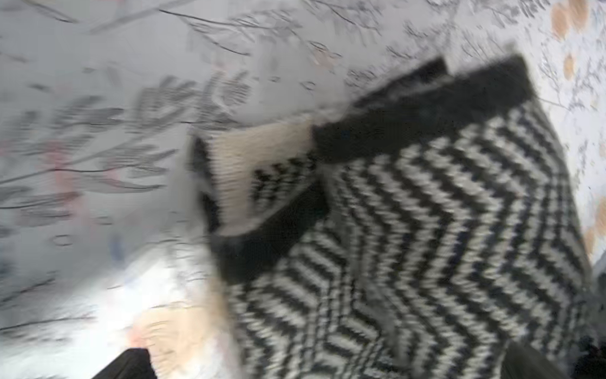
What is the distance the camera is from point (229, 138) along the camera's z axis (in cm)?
15.2

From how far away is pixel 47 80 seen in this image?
119mm

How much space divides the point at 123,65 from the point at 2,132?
40 mm

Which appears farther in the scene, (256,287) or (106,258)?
(256,287)

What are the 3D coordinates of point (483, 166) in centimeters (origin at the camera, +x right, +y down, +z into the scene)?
(6.3, -0.8, 12.4)

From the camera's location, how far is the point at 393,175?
0.129m

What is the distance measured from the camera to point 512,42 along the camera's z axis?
255mm

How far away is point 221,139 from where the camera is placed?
15.0 cm

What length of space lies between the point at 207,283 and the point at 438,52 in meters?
0.177

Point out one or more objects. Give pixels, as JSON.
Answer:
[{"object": "scarf", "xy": [414, 255]}]

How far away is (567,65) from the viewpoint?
0.303 meters

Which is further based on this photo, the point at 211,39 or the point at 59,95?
the point at 211,39

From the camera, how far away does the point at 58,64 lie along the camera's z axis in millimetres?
120

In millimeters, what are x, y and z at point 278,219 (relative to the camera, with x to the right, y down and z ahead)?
(-10, 11, 157)

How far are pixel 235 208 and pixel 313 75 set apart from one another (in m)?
0.068

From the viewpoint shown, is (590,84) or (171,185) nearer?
(171,185)

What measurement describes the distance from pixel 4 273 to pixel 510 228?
167 mm

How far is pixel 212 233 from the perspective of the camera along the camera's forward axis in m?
0.153
